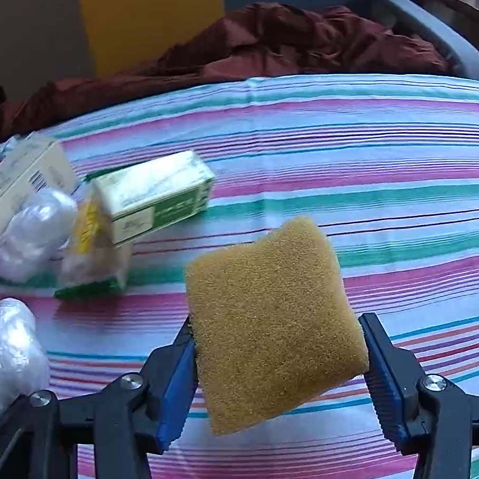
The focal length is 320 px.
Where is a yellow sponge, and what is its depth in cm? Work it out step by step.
Position in the image: (272, 329)
Endpoints: (196, 348), (347, 296)
Apparent span = sqrt((347 - 196)**2 + (348 - 296)**2) = 160 px
True span ~ 5.2 cm
Distance = focal length * true span / apparent span = 320 * 5.2 / 160 = 10.4 cm
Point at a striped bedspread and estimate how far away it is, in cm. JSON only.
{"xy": [466, 180], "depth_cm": 21.6}
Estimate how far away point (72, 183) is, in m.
0.225
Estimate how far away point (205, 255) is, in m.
0.117
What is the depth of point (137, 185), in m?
0.166
